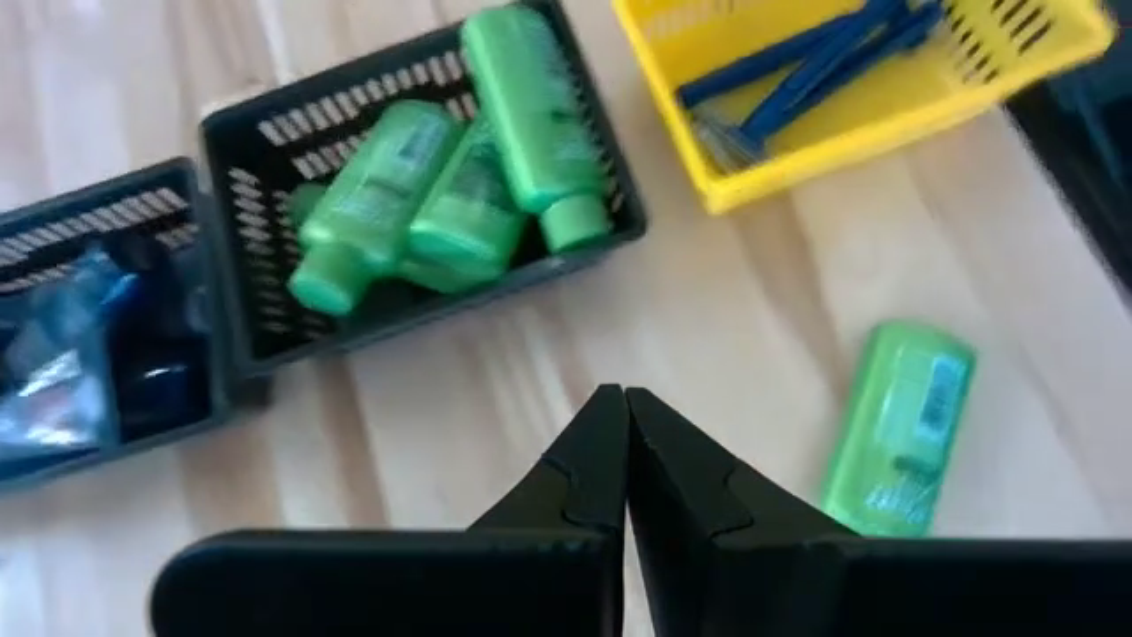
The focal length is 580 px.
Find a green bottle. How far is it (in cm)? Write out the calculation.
Position in the image: (520, 68)
Endpoints: (498, 141), (583, 111)
Size in the image = √((583 − 498)² + (141 − 111)²) = 90 px
Real size ≈ 3.5 cm
Depth = focal length × real size ÷ size in the image = 580 × 3.5 ÷ 90 = 22.6 cm
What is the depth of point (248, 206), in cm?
24.6
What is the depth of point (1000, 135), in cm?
26.1
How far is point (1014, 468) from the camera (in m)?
0.229
